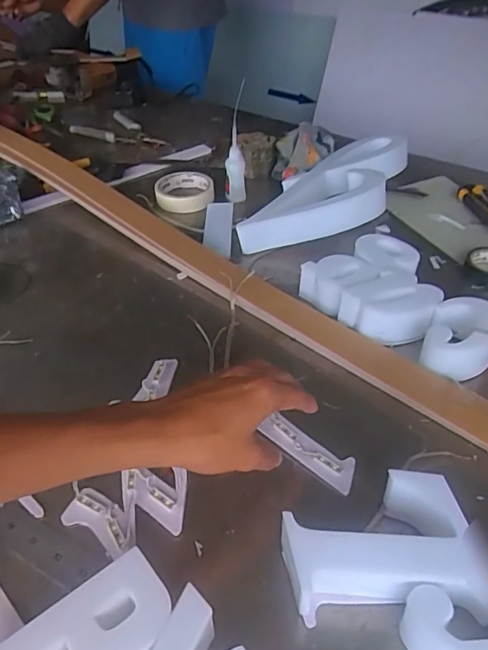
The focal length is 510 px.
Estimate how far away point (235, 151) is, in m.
0.736
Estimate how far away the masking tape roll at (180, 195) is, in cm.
79.3
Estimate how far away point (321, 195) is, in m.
0.689
